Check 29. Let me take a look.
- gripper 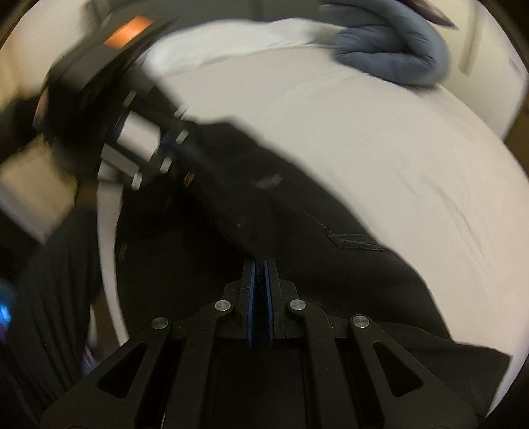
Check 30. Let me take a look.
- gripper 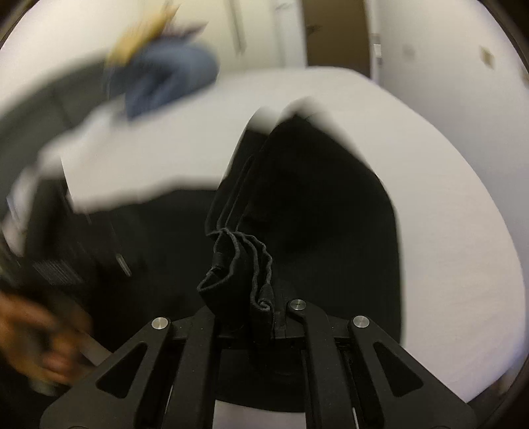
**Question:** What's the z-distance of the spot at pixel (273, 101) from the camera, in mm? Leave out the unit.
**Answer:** 592

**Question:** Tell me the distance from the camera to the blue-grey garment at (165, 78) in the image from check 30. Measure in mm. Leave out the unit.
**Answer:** 708

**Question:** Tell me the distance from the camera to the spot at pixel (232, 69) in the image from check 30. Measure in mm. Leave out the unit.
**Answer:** 1952

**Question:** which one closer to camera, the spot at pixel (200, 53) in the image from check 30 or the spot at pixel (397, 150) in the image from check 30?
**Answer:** spot at pixel (397, 150) in the image from check 30

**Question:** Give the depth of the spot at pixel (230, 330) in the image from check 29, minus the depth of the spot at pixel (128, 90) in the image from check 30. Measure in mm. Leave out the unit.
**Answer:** -685

